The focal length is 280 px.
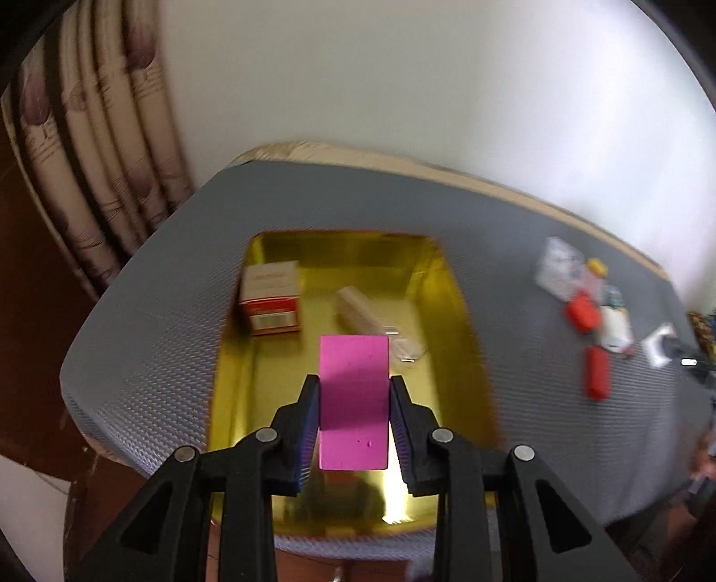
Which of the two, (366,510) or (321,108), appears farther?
(321,108)

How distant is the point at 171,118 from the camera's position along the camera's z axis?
19.55 inches

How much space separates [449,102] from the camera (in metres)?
0.40

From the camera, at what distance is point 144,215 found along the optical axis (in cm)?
56.2

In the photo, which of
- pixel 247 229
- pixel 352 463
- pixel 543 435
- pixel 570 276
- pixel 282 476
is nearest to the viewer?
pixel 282 476

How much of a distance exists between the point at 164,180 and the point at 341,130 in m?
0.51

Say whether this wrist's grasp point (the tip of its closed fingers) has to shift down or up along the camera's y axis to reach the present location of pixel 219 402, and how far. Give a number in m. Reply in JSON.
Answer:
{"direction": "down", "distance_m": 0.026}

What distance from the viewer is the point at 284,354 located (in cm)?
22.2

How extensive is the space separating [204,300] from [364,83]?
1.591ft

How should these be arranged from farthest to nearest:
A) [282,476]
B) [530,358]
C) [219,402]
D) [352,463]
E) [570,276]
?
1. [570,276]
2. [530,358]
3. [219,402]
4. [352,463]
5. [282,476]

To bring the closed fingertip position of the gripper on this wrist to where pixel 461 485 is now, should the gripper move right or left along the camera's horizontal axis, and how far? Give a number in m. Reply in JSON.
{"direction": "right", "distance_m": 0.027}

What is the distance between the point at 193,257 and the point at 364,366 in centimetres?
28.8

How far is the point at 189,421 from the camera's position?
0.18 meters

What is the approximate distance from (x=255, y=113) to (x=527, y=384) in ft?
2.31

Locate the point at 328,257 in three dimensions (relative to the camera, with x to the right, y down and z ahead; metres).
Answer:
(-0.025, -0.049, 0.272)

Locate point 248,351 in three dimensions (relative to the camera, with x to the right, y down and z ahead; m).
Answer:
(-0.087, 0.037, 0.215)

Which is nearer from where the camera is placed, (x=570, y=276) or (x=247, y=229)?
(x=570, y=276)

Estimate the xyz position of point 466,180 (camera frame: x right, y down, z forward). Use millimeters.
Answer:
(222, -245, 464)

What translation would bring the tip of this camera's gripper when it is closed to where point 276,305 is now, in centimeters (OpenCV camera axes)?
(-5.6, -3.6, 6.9)

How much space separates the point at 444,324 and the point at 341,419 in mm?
149

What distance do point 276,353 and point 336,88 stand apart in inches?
20.40

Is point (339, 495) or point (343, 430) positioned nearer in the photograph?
point (343, 430)

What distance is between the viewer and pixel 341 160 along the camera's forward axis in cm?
47.8

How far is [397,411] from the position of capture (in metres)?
0.09

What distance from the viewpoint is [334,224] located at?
1.120 ft

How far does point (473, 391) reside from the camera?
7.08 inches

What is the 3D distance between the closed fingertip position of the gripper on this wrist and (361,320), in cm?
9.8
